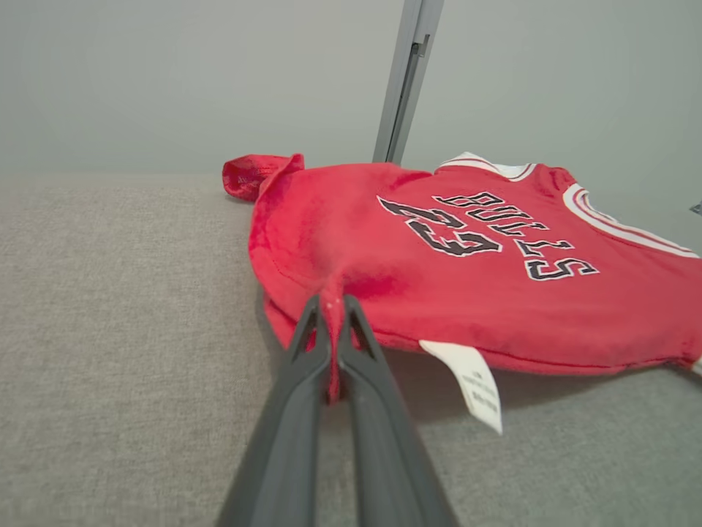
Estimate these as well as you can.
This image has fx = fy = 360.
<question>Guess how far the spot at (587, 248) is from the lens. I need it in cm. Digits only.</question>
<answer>32.3</answer>
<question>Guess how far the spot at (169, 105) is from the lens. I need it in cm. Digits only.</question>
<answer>58.4</answer>
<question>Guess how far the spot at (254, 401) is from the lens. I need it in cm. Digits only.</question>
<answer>16.3</answer>
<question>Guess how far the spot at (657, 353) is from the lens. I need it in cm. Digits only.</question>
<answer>22.1</answer>
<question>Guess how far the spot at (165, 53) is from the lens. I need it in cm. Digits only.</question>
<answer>54.2</answer>
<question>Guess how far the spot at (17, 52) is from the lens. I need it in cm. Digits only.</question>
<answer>48.8</answer>
